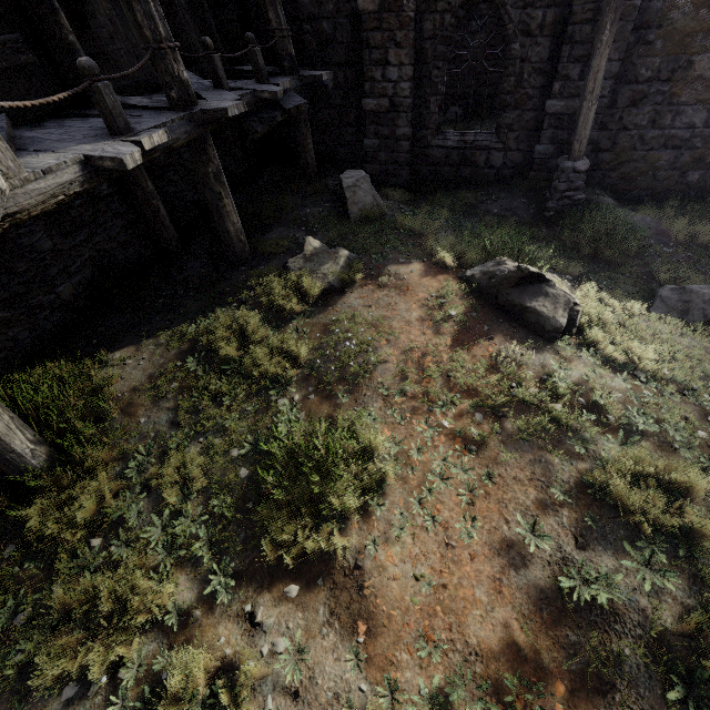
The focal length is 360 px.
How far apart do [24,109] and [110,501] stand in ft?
19.3

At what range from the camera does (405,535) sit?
11.2 ft

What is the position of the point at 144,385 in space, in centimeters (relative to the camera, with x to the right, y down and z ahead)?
(-303, 44, 512)

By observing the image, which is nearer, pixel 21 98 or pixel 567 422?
pixel 567 422

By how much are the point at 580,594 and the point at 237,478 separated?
343 cm

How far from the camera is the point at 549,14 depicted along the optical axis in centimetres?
801

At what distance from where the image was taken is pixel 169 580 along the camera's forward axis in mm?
3389

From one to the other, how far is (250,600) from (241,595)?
0.10 metres

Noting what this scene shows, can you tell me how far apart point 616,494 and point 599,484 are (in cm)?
14

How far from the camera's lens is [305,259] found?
6340 millimetres

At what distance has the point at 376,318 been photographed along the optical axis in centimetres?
540

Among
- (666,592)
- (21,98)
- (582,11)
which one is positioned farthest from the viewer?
(582,11)

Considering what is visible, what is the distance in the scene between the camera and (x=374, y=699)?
107 inches

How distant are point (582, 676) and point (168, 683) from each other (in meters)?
3.15

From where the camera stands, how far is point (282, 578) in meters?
3.37

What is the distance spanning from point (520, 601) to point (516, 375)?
2.44 meters

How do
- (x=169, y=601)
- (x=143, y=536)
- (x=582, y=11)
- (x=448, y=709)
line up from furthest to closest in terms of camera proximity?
(x=582, y=11)
(x=143, y=536)
(x=169, y=601)
(x=448, y=709)

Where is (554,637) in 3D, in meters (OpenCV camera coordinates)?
(1.57, 2.23, 2.80)

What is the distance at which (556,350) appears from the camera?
4699mm

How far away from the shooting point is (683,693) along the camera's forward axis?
8.09ft

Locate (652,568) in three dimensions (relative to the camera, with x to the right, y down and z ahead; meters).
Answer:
(2.50, 1.79, 2.98)

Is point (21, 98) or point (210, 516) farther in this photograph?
point (21, 98)

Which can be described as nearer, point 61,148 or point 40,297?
point 61,148
